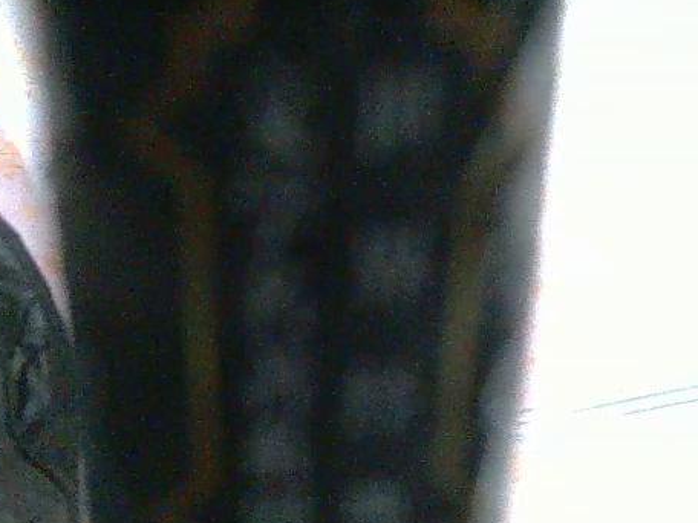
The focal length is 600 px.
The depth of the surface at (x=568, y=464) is 86 cm.
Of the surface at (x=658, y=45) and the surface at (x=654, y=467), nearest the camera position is the surface at (x=658, y=45).
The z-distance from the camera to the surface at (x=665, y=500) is 78 cm.
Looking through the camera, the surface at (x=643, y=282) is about 79 cm away.
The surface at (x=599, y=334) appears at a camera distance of 84 cm.
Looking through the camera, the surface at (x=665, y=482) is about 80 cm away.
